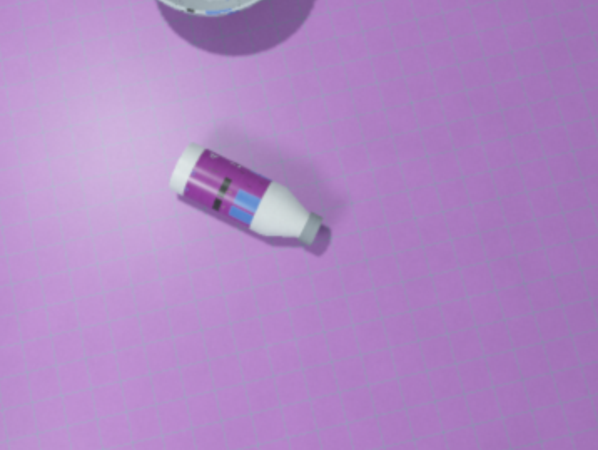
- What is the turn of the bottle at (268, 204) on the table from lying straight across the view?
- 26 degrees
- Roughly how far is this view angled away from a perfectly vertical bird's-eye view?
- 8 degrees
